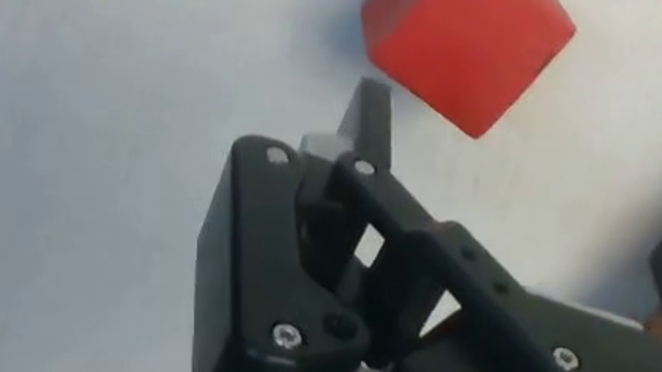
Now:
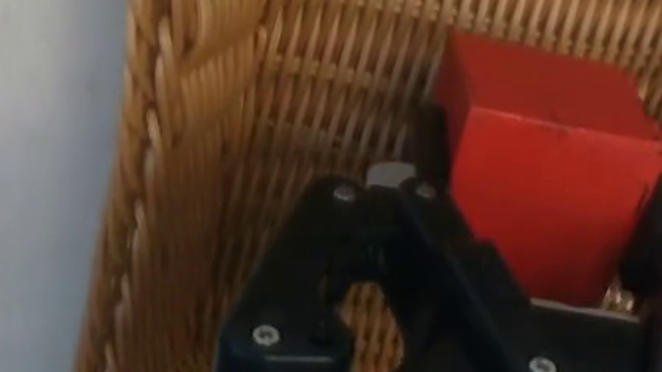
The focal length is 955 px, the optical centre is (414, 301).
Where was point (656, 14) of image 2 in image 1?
out of view
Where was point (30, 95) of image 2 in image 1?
[564, 256]
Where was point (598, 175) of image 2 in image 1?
out of view
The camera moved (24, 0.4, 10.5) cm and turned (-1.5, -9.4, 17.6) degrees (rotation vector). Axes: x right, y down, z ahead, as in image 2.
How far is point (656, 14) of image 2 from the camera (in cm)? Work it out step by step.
Match in image 1: out of view, so can't triangulate
Depth: about 29.5 cm
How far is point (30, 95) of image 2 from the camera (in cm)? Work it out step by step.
Match in image 1: (564, 256)
Lens distortion: small
With the camera's turn undone = (564, 256) rotated by (1.5, 9.4, -17.6) degrees = (702, 159)
Shift in x = 702 - 30 = 672 px
Pixels from centre = 702 - 414 = 288 px
Depth = (focal length * move right - pixels from centre * move ahead) / shift = (955 * 24 - 288 * 10.5) / 672 = (22920 - 3024) / 672 = 19896 / 672 = 29.6 cm
